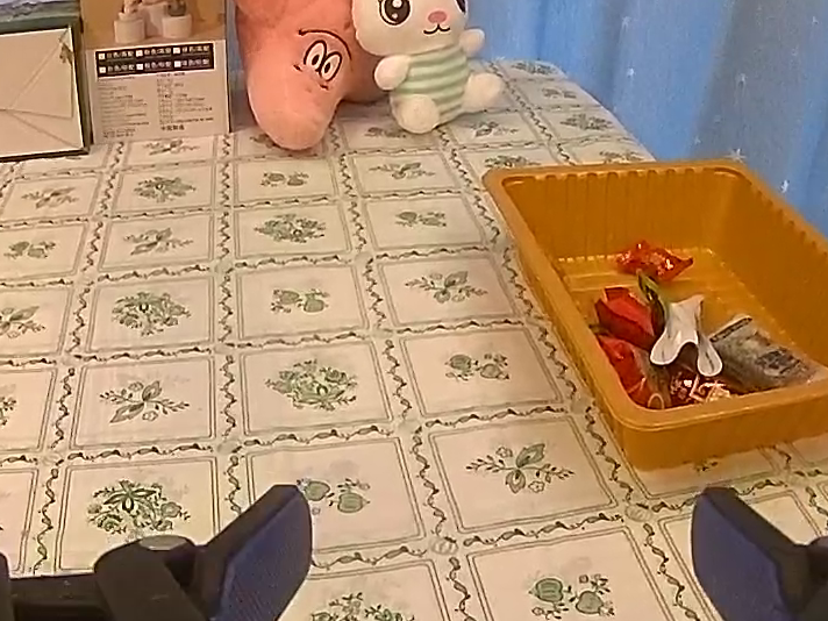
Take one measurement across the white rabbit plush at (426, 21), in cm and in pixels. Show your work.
Physical size ≈ 10.1 cm
Opposite edges: (362, 44), (466, 7)
Size in the image = √((466 − 362)² + (44 − 7)²) = 110 px
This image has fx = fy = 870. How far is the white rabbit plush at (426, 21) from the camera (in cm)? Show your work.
Depth = focal length × physical size ÷ size in the image = 870 × 10.1 ÷ 110 = 79.9 cm
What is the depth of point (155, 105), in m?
0.73
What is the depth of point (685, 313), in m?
0.54
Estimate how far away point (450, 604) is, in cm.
37.6
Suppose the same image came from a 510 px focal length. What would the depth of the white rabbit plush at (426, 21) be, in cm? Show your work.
Depth = focal length × physical size ÷ size in the image = 510 × 10.1 ÷ 110 = 46.8 cm
